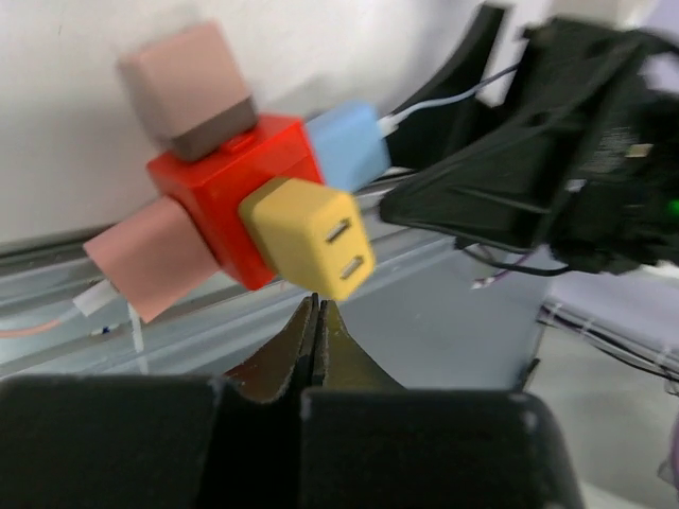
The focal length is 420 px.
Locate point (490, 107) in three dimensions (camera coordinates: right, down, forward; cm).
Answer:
(9.3, -9.1, 25.1)

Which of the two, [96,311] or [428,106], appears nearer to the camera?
[96,311]

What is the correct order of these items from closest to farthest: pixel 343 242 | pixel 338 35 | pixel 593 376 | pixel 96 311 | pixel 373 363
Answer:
1. pixel 373 363
2. pixel 343 242
3. pixel 96 311
4. pixel 338 35
5. pixel 593 376

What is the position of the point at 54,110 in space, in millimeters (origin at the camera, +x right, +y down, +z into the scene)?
(-115, -60, 167)

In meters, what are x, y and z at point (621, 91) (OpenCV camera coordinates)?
(0.115, -0.067, 0.166)

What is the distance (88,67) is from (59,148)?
1.41 inches

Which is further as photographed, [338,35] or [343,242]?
[338,35]

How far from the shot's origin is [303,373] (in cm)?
8.2

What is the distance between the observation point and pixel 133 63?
161 mm

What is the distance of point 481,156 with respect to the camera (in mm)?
185

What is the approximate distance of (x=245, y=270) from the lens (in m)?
0.187

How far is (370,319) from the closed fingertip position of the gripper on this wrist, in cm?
22.9

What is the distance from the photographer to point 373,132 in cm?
21.7

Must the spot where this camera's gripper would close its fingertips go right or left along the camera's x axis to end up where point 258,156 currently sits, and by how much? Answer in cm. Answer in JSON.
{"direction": "left", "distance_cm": 2.7}

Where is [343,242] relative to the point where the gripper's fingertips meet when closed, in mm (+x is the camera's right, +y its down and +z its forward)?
(8, -23, 5)

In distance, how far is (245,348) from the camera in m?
0.281

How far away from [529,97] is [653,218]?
0.122 metres

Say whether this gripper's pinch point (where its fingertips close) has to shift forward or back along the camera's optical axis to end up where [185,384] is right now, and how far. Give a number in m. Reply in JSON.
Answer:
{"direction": "back", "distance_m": 0.115}

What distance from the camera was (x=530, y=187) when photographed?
0.653 feet

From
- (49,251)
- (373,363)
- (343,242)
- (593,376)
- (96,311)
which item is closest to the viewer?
(373,363)

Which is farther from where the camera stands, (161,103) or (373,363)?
(161,103)

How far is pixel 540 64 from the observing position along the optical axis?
212mm

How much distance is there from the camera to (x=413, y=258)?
0.386 metres

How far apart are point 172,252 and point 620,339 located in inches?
28.27

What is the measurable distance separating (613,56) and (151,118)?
193 mm

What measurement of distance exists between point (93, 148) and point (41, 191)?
28 millimetres

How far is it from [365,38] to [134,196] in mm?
170
